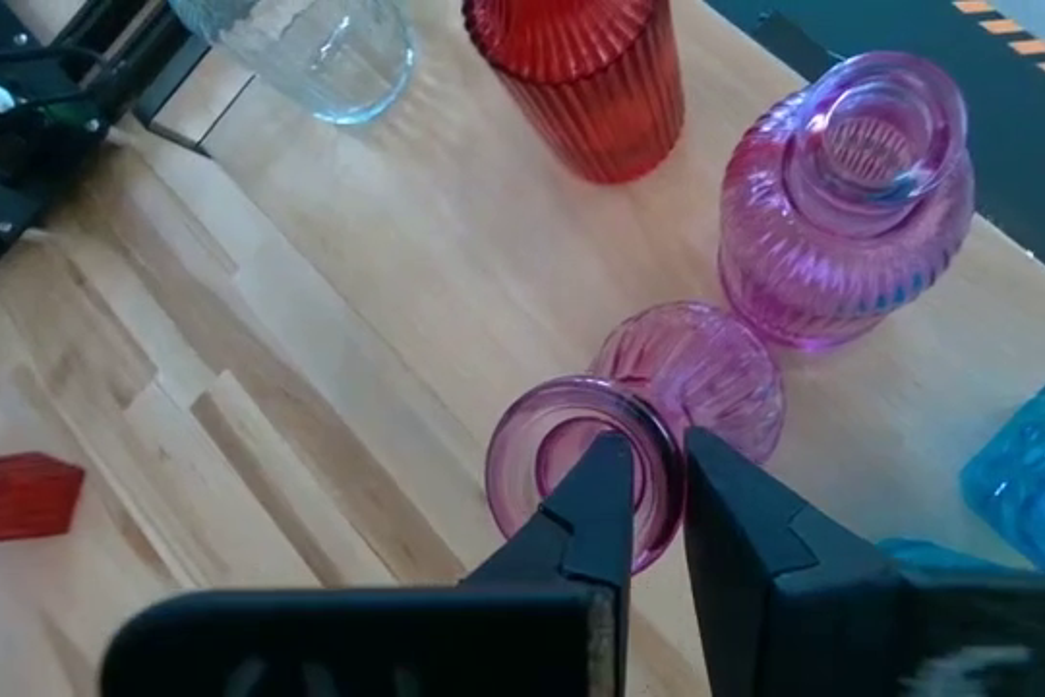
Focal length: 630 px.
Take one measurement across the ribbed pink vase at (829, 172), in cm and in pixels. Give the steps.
Actual size ≈ 5.9 cm
Endpoints: (784, 101), (911, 301)
Size in pixels = sqrt((911 - 784)^2 + (301 - 101)^2) = 237 px
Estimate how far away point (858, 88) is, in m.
0.13
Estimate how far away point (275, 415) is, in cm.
44.7
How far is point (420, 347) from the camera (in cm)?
27.0
